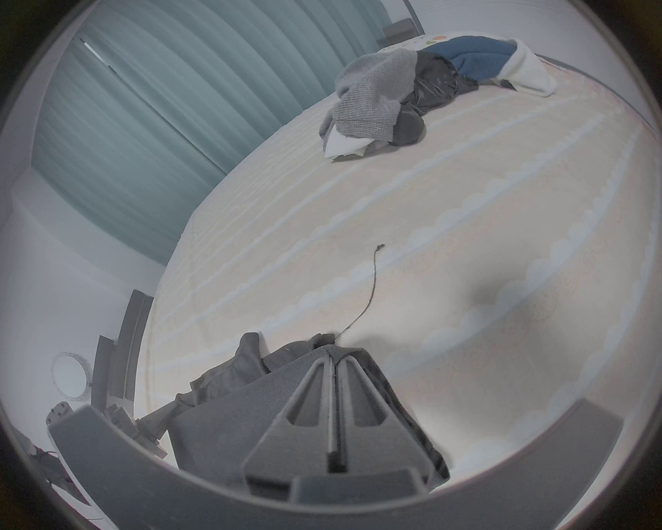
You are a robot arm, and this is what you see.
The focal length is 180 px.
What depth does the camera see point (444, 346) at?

It's roughly 9 centimetres from the lens.

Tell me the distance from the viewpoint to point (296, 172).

Point (296, 172) sits about 34 centimetres away.

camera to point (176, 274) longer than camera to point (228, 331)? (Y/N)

Y

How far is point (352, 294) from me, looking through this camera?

15 centimetres or so.

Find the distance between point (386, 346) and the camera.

Somewhere near 11 centimetres.

